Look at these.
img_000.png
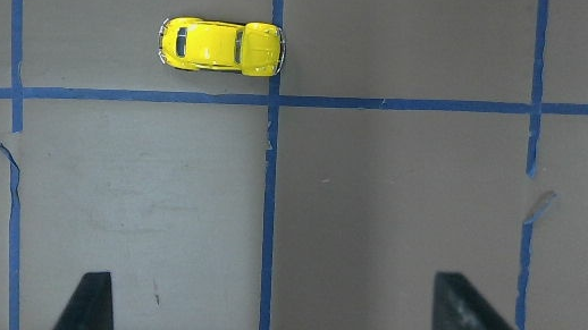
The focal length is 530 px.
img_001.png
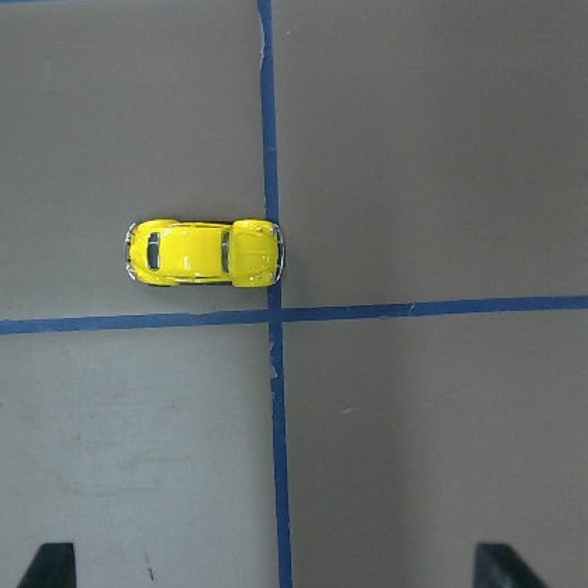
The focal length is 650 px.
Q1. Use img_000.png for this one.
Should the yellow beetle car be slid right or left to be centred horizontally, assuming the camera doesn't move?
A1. right

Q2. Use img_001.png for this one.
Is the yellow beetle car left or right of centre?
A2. left

